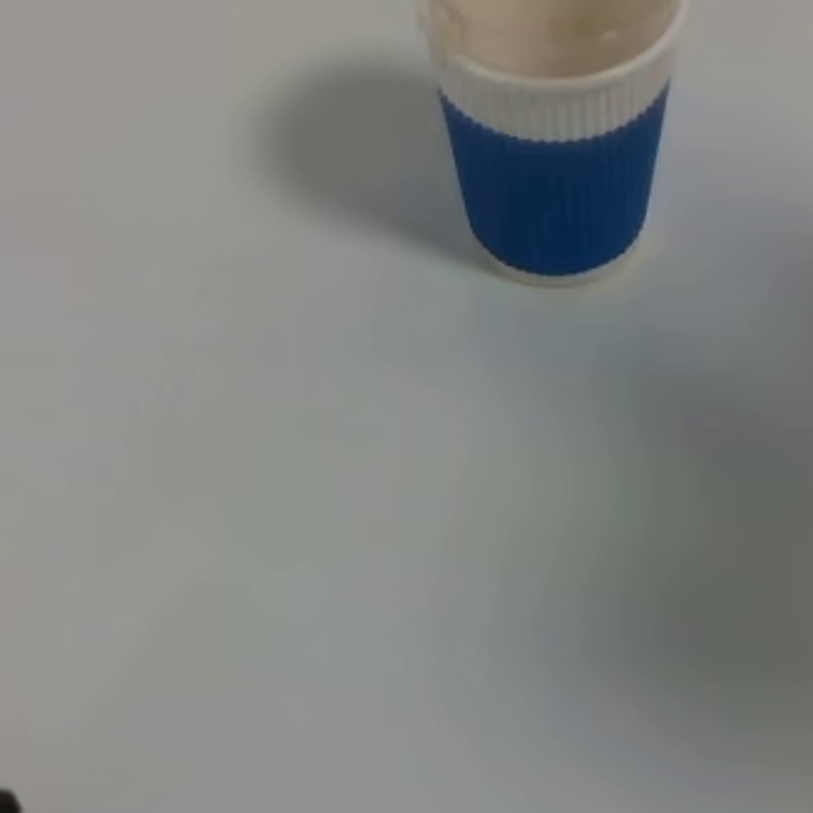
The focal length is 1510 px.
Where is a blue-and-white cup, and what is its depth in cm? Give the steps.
Pixel: (553, 28)
Opposite edges: (443, 110), (665, 110)
Size in the image = 665 − 443 = 222 px
Actual size ≈ 5.9 cm
Depth = focal length × actual size / size in the image = 1510 × 5.9 / 222 = 40.1 cm
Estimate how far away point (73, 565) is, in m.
0.388
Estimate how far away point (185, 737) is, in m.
0.356
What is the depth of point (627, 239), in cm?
45.0
